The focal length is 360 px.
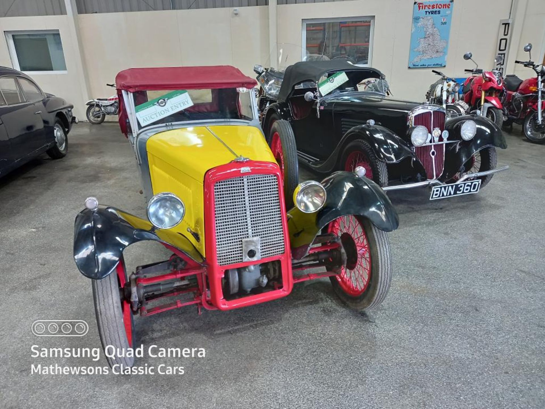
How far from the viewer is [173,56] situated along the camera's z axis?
9.05m

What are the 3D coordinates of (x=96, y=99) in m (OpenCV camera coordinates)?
(-4.62, -2.75, 9.38)

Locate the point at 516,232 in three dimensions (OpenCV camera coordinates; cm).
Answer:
(237, 27, 347)

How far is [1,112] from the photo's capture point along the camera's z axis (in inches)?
176

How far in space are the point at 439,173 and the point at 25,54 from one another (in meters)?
10.8

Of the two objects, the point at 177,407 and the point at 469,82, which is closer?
the point at 177,407

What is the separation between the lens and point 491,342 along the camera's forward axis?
84.4 inches

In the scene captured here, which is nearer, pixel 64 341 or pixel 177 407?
pixel 177 407

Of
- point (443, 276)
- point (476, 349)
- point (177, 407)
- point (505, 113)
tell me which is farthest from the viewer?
point (505, 113)

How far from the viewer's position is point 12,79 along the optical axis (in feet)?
16.4

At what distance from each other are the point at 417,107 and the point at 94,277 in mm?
3407

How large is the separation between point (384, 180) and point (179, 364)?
2.55 m

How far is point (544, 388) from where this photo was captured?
1.83m

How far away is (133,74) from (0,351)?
7.85 ft

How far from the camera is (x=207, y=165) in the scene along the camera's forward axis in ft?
6.92

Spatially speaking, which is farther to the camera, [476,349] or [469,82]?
[469,82]

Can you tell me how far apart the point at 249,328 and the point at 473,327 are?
1.43 m

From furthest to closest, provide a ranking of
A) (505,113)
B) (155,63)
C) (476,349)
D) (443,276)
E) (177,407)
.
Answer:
(155,63) > (505,113) > (443,276) > (476,349) > (177,407)

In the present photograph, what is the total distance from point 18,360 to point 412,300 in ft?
8.28

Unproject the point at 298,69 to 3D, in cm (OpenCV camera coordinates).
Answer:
(35, -181, 480)

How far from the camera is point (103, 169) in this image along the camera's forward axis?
5.73m

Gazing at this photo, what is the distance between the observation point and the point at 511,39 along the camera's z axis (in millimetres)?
7906

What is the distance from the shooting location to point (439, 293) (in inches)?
103
